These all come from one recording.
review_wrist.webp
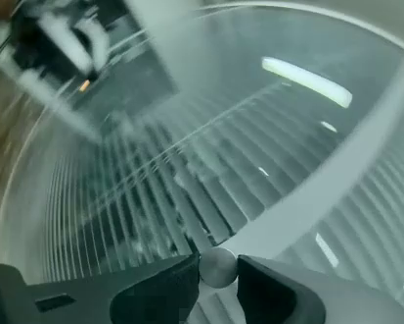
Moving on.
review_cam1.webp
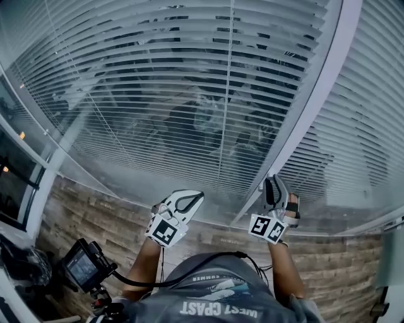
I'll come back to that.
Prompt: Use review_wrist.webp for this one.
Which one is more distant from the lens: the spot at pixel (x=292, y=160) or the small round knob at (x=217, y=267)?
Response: spot at pixel (x=292, y=160)

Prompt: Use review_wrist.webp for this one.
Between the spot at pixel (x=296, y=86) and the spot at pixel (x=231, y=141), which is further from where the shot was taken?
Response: spot at pixel (x=296, y=86)

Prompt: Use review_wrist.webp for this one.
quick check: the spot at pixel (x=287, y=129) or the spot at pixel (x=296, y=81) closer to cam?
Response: spot at pixel (x=287, y=129)

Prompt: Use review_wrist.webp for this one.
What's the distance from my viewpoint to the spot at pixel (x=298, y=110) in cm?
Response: 31.0

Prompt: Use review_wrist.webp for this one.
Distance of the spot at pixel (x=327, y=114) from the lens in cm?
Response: 28.3

